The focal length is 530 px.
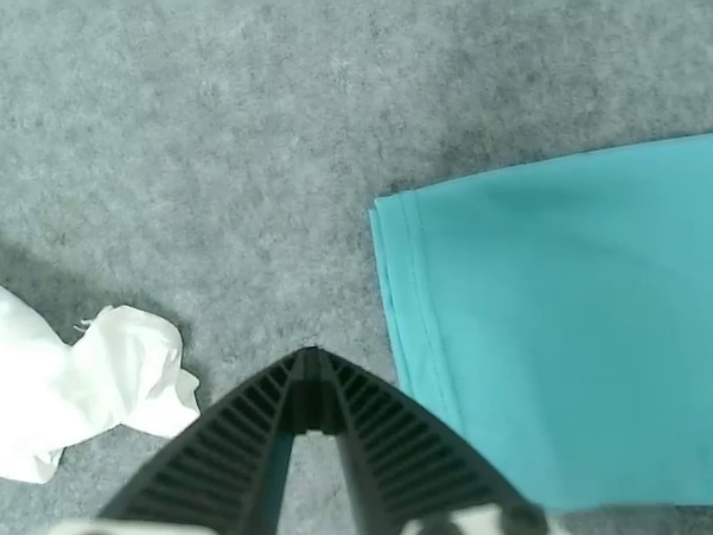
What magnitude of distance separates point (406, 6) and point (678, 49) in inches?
4.96

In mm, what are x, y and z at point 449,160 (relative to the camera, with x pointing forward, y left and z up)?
(255, -44, 51)

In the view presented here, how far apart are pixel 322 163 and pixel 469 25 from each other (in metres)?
0.096

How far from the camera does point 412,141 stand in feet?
0.847

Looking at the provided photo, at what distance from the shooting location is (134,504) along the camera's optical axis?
8.1cm

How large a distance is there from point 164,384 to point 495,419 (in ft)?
0.489

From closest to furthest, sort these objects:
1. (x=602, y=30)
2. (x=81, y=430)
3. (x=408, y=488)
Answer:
(x=408, y=488), (x=81, y=430), (x=602, y=30)

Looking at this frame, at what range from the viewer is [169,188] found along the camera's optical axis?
0.272 meters

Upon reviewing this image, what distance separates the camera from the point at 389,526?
0.079 m

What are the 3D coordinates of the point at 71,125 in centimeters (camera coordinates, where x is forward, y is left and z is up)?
(28.4, 15.1, 7.6)

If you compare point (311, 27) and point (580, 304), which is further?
point (311, 27)

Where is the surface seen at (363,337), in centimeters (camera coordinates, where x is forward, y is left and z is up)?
(25.2, -0.3, -3.3)

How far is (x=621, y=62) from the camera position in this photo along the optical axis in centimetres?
24.8

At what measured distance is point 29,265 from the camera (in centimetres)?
28.1

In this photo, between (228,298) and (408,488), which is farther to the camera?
(228,298)

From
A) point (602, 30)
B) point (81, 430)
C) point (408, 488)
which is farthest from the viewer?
point (602, 30)

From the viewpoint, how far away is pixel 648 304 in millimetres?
235

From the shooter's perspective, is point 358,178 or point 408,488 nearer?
point 408,488

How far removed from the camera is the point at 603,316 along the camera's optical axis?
0.775 feet

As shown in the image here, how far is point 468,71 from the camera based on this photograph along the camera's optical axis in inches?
10.13

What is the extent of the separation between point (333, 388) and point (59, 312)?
220mm

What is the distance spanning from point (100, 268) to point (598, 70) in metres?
0.261

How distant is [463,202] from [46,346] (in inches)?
7.60
